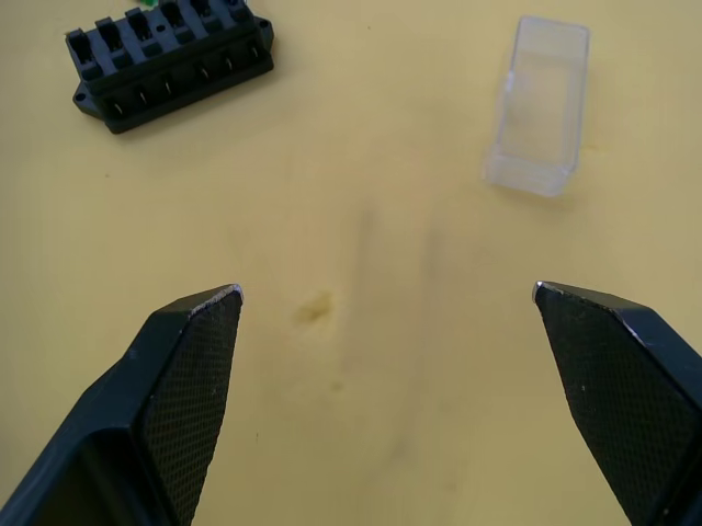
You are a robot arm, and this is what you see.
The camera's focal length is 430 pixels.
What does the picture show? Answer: A robot gripper's two dark jaws are open above a yellowish surface with a black slotted plastic block and a clear plastic cover on it.
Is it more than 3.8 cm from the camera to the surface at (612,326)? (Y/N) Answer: Y
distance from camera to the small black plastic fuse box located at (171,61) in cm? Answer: around 21.0 cm
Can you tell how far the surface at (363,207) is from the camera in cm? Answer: around 19.9 cm
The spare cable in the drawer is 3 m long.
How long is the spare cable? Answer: 3 m
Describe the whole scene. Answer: A pale yellow surface with a few faint smudges fills the view. A black plastic block with a row of slots sits at the upper left, and a clear rectangular plastic cover lies at the upper right. Two dark gripper jaws with textured inner faces reach in from the lower corners, with nothing between them.
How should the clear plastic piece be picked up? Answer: Grip it gently by its long sides so the thin plastic doesn't crack.
